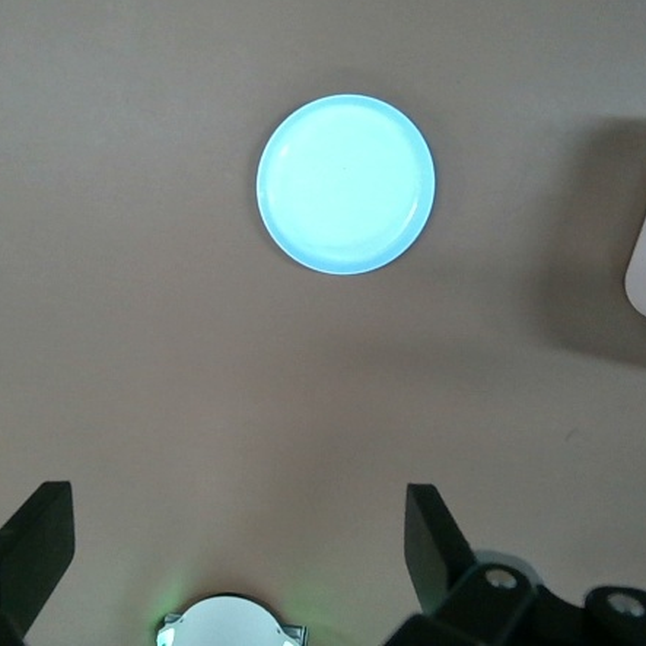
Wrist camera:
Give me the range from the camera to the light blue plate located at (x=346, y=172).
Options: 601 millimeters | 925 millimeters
601 millimeters

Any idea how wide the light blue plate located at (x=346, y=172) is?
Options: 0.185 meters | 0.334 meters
0.185 meters

